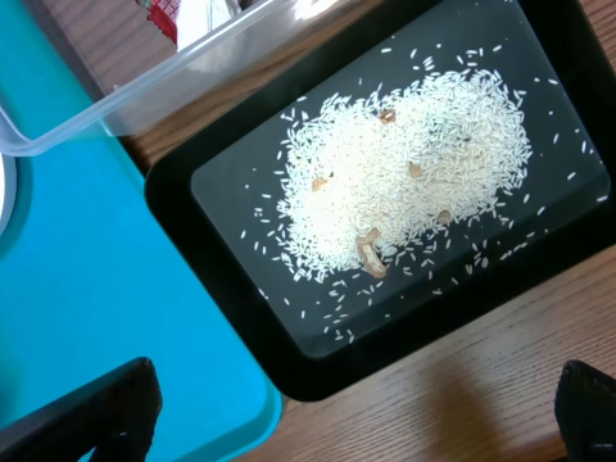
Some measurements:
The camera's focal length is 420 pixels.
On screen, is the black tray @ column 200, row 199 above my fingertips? yes
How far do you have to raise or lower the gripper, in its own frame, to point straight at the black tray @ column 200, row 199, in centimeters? 3.3 centimeters down
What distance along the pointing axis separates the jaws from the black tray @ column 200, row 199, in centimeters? 20.7 centimeters
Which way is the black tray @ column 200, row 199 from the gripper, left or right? left
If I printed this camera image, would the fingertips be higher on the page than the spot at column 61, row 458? yes
